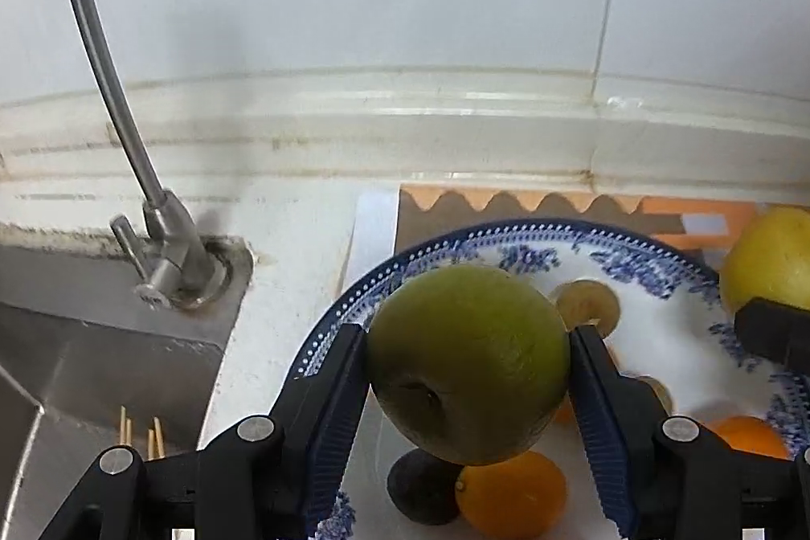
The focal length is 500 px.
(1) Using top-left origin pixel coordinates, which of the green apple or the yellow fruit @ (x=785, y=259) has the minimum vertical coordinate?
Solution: the yellow fruit
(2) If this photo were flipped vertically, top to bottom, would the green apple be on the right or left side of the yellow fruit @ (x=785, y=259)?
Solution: left
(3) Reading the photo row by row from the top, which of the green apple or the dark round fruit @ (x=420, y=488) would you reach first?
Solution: the green apple
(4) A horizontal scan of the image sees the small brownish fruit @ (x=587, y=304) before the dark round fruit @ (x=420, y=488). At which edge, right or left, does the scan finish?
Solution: left
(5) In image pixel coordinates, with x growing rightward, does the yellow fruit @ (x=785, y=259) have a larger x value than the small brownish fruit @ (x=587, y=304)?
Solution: yes
